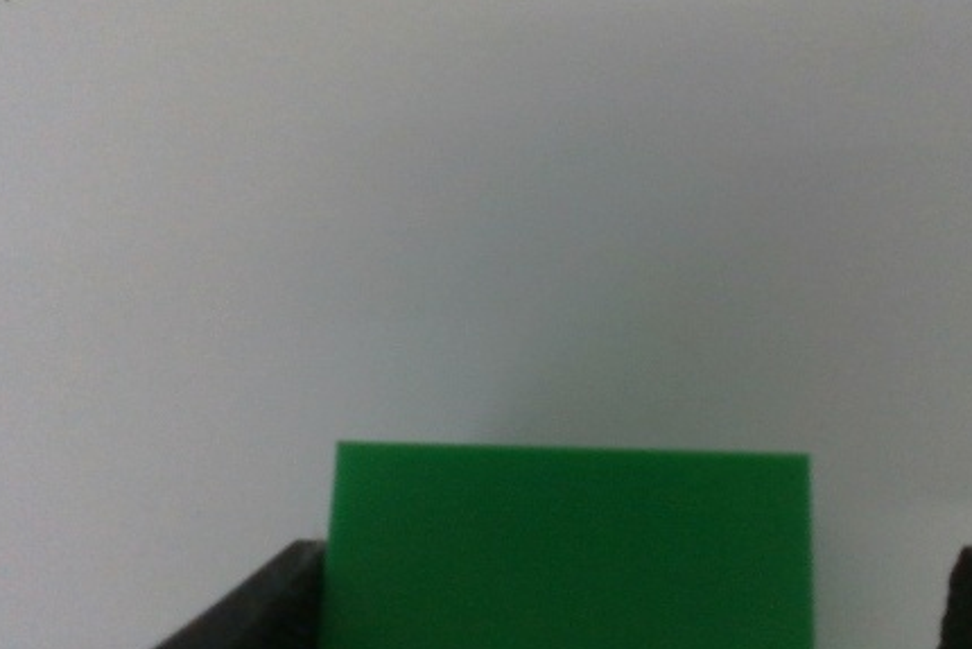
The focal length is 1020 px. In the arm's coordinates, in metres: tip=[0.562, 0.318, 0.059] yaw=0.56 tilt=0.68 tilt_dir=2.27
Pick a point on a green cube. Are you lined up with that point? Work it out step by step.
Green cube: pixel (570, 598)
Going straight down, the gripper lands at: (645, 616)
Gap right in the image: about -0.008 m
Gap up in the image: about 0.001 m
Image right, in the arm's axes = (cos(yaw), sin(yaw)) = (cos(0.56), sin(0.56)) = (0.847, 0.531)
Image up, in the arm's axes = (-sin(yaw), cos(yaw)) = (-0.531, 0.847)
Move = gap right * image right + gap up * image up = -0.008 * (0.847, 0.531) + 0.001 * (-0.531, 0.847) = (-0.007, -0.003) m
Goal = tip + move = (0.562, 0.318) + (-0.007, -0.003) = (0.555, 0.315) m
Distance to move = sqrt((-0.007)^2 + (-0.003)^2) = 0.008 m
Lined up (within 0.02 m)? 0.008 < 0.02, so yes
